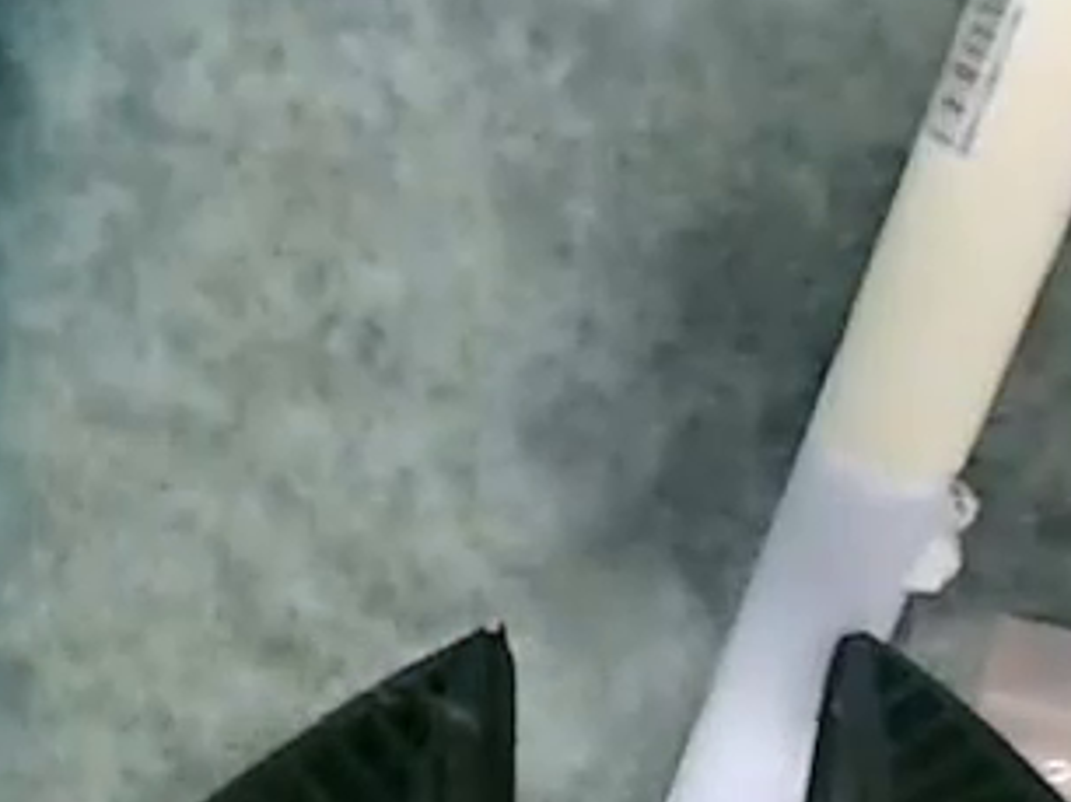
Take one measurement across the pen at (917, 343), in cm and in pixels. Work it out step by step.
True size ≈ 1.2 cm
Opposite edges: (848, 317), (1001, 376)
Size in the image = √((1001 − 848)² + (376 − 317)²) = 164 px
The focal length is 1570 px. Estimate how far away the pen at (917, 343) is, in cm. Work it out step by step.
Distance = focal length × true size ÷ size in the image = 1570 × 1.2 ÷ 164 = 11.5 cm
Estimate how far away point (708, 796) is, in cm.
13.0
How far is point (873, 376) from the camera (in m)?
0.113
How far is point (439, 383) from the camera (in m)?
0.126
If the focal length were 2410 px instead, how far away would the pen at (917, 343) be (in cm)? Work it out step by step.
Distance = focal length × true size ÷ size in the image = 2410 × 1.2 ÷ 164 = 17.6 cm
